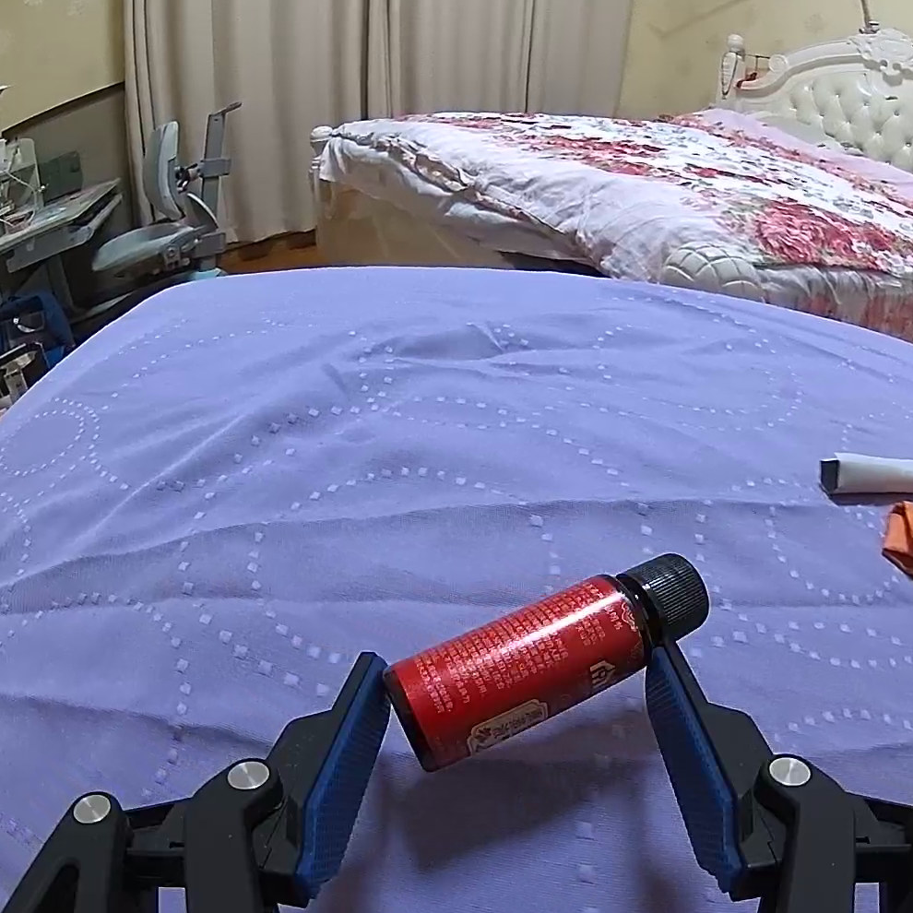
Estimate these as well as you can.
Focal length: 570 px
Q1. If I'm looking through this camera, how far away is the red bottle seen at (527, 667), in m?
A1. 0.11 meters from the camera.

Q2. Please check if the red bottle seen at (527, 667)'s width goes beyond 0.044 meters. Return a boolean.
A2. False

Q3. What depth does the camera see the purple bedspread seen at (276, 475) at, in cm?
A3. Its depth is about 21 centimeters.

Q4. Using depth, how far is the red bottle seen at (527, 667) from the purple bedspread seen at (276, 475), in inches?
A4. Just about 6 inches.

